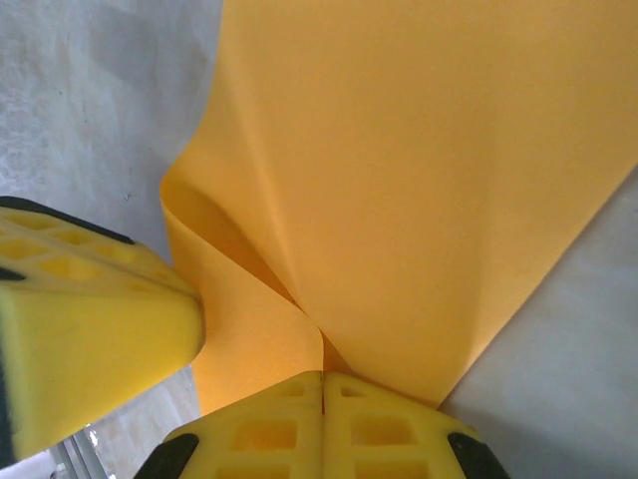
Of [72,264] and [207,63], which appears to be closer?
[72,264]

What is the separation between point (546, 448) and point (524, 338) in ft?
0.059

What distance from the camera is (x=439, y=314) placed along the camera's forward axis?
7.3 centimetres

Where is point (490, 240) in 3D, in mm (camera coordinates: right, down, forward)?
(29, 0, 65)

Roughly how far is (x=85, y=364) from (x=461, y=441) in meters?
0.070

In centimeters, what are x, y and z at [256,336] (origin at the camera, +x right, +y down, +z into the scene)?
(-1.6, 2.4, 10.1)

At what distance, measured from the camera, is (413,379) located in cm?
7.8

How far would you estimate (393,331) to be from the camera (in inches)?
3.16

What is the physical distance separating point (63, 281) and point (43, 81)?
205 millimetres

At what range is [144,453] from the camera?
0.184 meters

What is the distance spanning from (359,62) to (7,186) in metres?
0.358

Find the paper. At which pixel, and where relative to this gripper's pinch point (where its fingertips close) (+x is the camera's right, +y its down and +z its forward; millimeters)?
(429, 180), offset (19, -47, -22)

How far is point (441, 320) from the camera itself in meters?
0.073

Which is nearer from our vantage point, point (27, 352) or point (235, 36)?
point (27, 352)

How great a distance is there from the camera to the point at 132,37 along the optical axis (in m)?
0.142

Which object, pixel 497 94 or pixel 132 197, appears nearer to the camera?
pixel 497 94

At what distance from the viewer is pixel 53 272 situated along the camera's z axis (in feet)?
0.275

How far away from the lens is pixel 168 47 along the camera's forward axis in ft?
0.412
